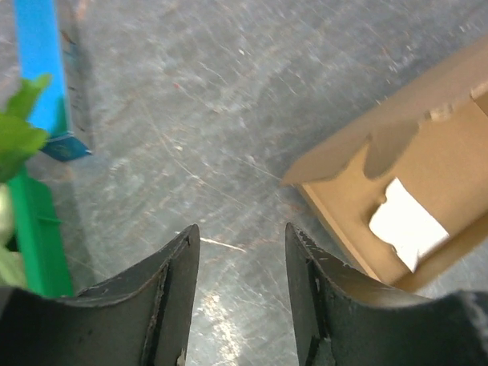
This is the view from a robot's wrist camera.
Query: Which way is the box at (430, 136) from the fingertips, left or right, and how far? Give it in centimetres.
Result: Right 18.4 centimeters.
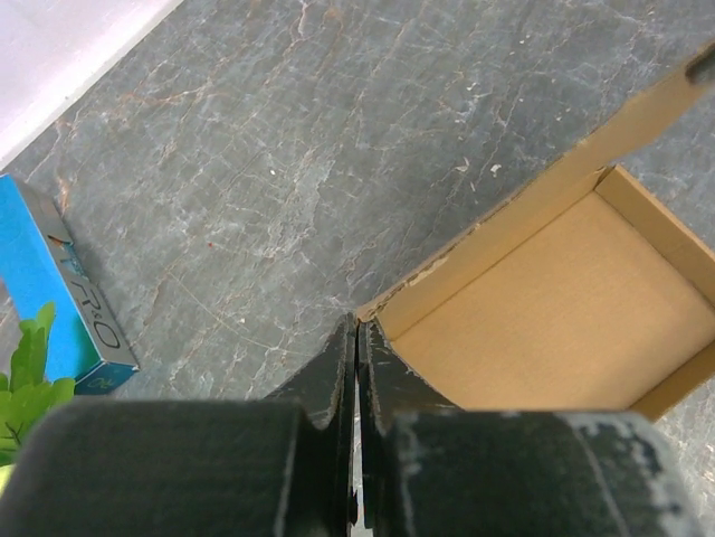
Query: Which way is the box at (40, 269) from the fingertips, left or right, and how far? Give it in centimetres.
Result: Left 23.9 centimeters.
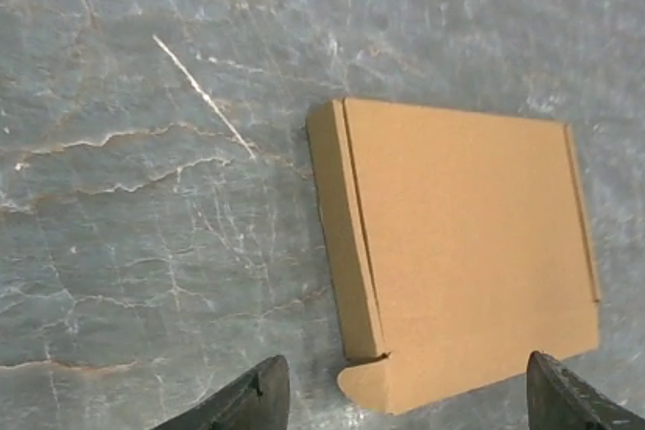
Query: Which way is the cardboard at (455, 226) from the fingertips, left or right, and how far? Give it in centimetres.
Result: Right 2.7 centimeters.
